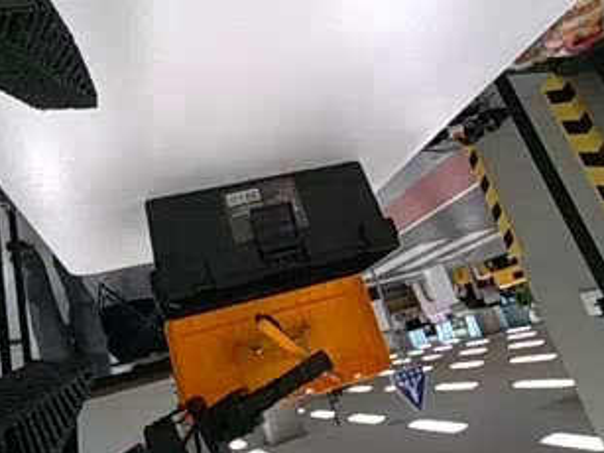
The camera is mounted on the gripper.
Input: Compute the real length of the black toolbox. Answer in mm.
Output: 327 mm
